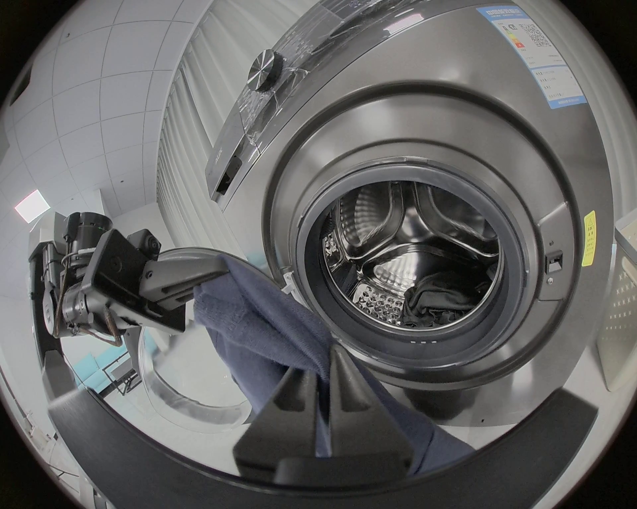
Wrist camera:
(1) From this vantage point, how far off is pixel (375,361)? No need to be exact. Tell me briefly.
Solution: Roughly 29 centimeters.
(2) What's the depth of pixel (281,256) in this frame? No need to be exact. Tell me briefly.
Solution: About 31 centimeters.
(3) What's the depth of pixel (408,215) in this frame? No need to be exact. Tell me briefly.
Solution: Approximately 40 centimeters.
